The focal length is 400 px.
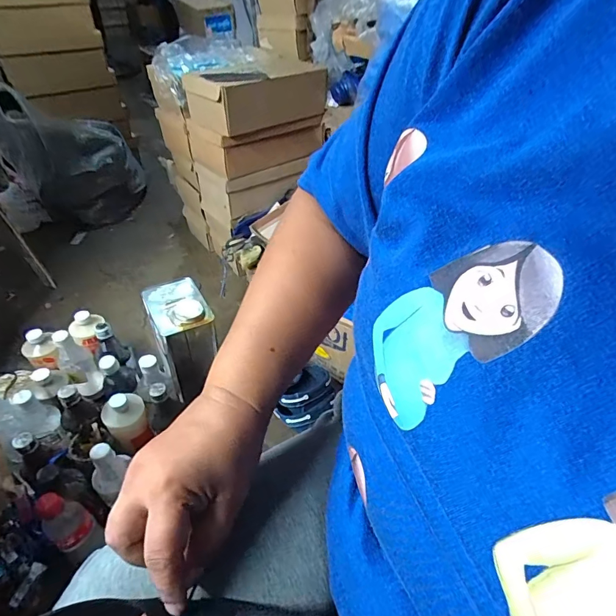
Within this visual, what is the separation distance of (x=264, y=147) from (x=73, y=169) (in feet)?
2.57

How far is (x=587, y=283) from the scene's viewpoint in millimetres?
141

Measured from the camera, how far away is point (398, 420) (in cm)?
16.9

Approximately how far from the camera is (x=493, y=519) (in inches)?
5.17

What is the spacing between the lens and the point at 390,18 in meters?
0.68

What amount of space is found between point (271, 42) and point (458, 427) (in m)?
1.23

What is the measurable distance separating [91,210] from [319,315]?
141.9cm

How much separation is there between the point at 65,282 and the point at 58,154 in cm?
50.7

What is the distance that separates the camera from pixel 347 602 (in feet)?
0.75

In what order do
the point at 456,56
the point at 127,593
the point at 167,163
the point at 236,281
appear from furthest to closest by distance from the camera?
1. the point at 167,163
2. the point at 236,281
3. the point at 127,593
4. the point at 456,56

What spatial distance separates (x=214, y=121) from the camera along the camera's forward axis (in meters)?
0.93

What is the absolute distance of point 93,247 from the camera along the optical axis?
1301 millimetres

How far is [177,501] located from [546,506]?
18.8 cm

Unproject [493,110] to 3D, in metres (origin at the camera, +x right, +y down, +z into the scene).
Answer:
(0.076, -0.081, 0.174)

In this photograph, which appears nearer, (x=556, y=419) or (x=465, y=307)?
(x=556, y=419)

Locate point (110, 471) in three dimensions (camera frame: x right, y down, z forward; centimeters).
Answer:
(-31.3, 25.9, 61.8)

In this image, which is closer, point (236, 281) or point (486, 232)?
point (486, 232)

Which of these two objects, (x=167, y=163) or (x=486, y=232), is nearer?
(x=486, y=232)

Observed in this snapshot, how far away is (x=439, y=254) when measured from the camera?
0.17 m

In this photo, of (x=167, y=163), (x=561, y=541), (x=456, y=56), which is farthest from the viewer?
(x=167, y=163)

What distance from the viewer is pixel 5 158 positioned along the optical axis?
133.9 cm

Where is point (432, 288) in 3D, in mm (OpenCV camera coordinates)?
(50, -7, 165)

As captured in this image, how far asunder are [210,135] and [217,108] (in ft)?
0.23
